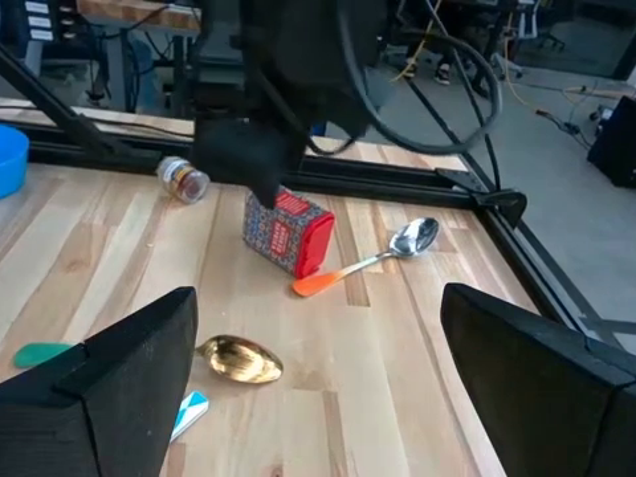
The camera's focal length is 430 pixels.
[request] Check if the spot at pixel 127,97 is closer to camera than the spot at pixel 525,223. Write 1 for yes and 0 for no.
[reply] 1
[request] distance between the spot at pixel 525,223 and the spot at pixel 40,264?
[reply] Between the spot at pixel 525,223 and the spot at pixel 40,264, the distance is 2.52 m.
[request] So is the spot at pixel 626,101 further from the camera than 7 m, would you say? Write 1 for yes and 0 for no.
[reply] 0
[request] Could you estimate how far the spot at pixel 602,435 is from the camera?
[reply] The depth at the spot at pixel 602,435 is 0.06 m.
[request] distance the spot at pixel 626,101 and the spot at pixel 622,121
[reply] The distance from the spot at pixel 626,101 to the spot at pixel 622,121 is 0.14 m.
